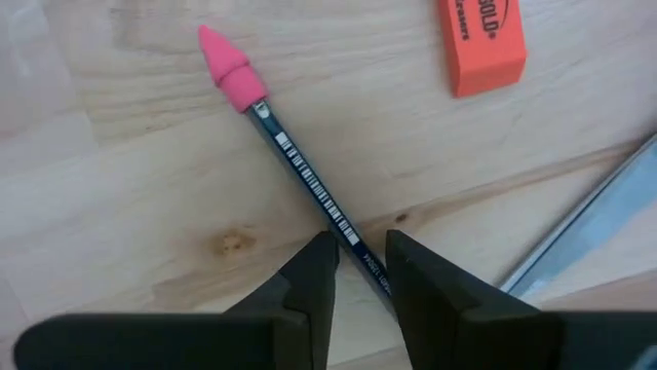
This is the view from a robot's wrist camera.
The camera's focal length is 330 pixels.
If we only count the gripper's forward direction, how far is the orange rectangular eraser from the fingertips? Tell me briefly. That'd be 0.9 cm.
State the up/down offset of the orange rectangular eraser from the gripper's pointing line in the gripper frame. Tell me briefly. It's 6.2 cm up.
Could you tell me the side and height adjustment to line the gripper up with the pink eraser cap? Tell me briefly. 3.7 cm to the left and 5.1 cm up.
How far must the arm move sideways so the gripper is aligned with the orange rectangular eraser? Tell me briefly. Close to 3.4 cm to the right.
